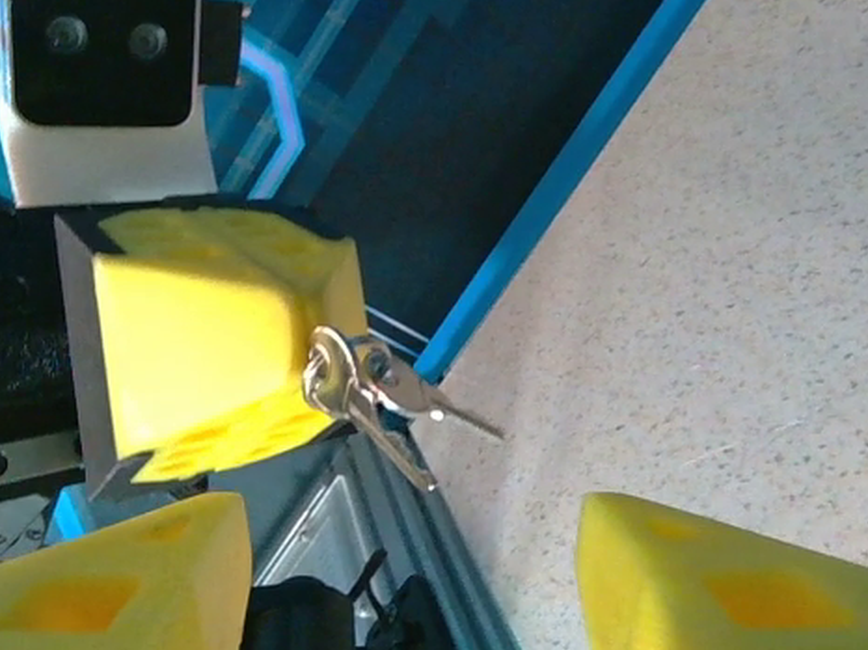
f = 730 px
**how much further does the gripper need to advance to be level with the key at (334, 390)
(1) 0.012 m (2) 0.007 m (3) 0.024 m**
3

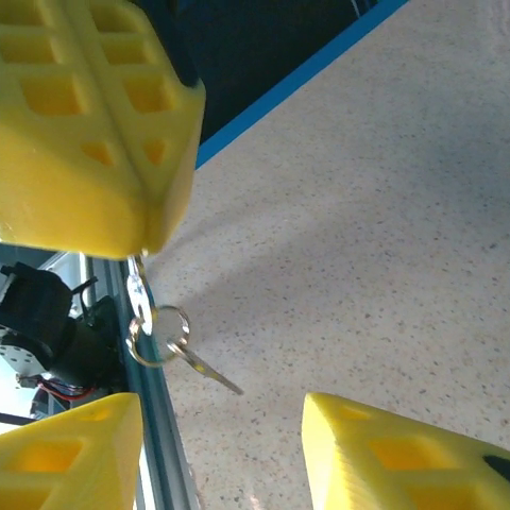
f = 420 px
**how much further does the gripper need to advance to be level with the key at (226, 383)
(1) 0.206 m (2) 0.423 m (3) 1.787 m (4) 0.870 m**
1

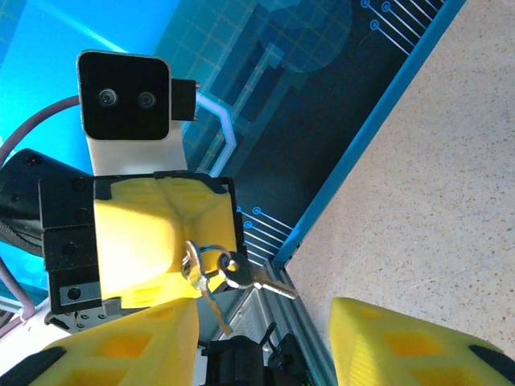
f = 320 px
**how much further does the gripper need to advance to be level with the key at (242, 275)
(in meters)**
0.011 m

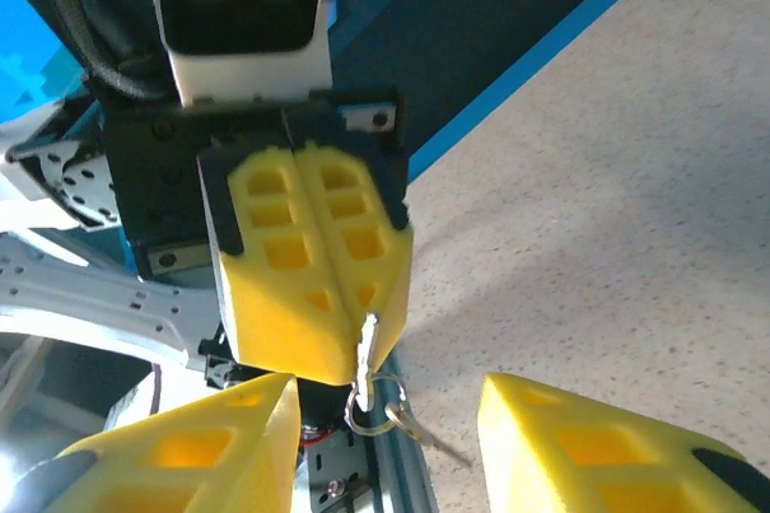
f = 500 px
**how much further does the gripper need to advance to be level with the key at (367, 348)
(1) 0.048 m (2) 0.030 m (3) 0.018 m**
3

